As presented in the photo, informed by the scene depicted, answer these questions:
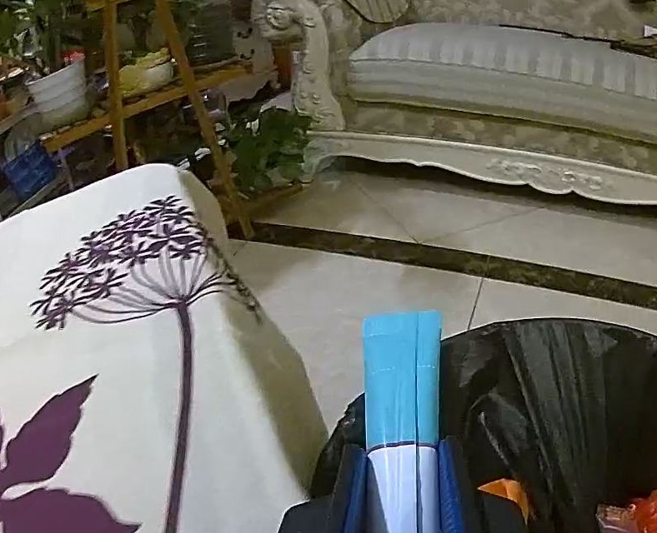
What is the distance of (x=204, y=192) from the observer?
0.43 m

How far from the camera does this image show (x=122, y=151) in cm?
112.9

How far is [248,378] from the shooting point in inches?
7.74

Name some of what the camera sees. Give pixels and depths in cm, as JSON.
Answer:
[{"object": "floral tablecloth", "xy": [64, 308], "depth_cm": 25.0}, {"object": "ornate cream sofa", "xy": [556, 83], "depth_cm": 120.8}, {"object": "wooden plant stand", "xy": [156, 83], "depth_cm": 113.8}, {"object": "tiled floor", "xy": [564, 241], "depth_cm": 130.6}]

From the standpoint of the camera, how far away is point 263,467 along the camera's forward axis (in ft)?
0.53

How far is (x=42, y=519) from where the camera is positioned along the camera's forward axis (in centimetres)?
15.0

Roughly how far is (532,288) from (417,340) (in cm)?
112.7

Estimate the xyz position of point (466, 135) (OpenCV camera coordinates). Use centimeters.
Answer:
(39.0, -39.1, 142.4)

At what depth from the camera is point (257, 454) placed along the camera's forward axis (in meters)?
0.17

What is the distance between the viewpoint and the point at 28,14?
36.99 inches

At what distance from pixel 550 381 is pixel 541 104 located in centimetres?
117.0

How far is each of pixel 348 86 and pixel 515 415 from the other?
53.09 inches

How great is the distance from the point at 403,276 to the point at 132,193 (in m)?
0.97

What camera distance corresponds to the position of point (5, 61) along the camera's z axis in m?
1.30

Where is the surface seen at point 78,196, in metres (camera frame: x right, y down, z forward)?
(-0.199, -0.060, 0.371)

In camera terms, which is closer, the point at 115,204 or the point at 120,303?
the point at 120,303

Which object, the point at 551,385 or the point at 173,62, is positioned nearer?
the point at 551,385
